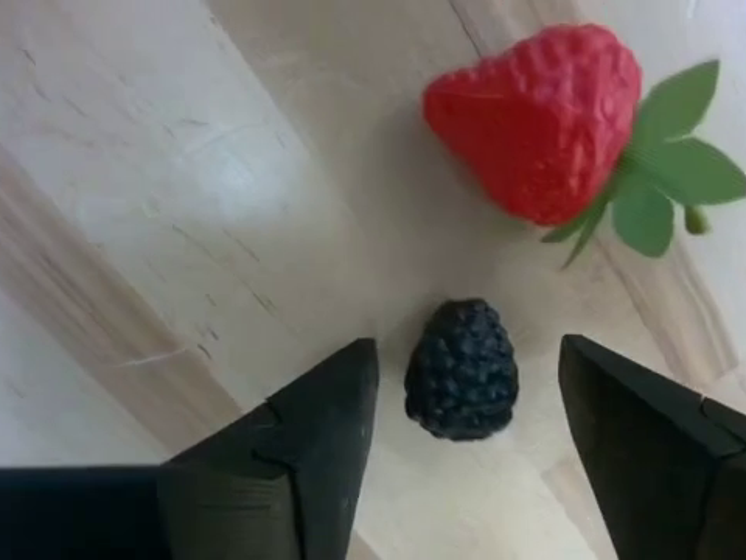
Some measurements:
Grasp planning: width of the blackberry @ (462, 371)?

Looks like 2.3 centimeters.

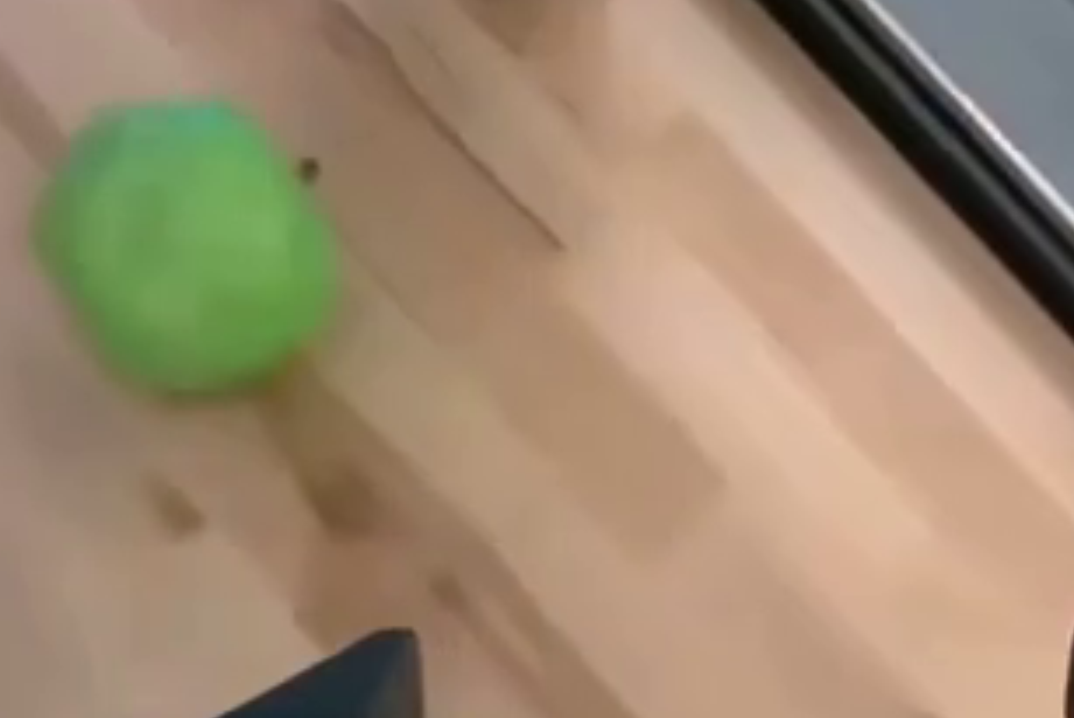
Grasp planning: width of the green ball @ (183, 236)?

Looks like 6.7 centimeters.

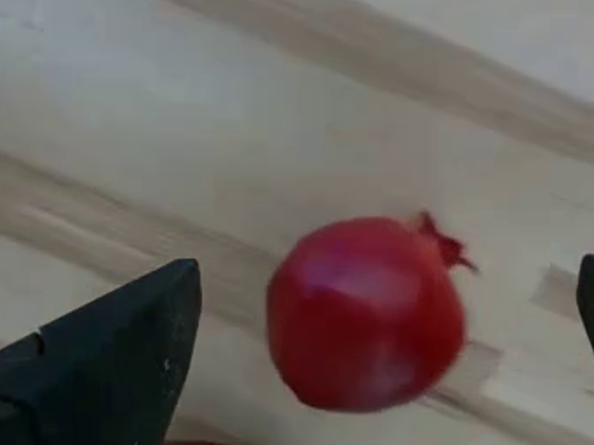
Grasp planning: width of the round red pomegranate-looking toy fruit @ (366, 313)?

Looks like 4.4 centimeters.

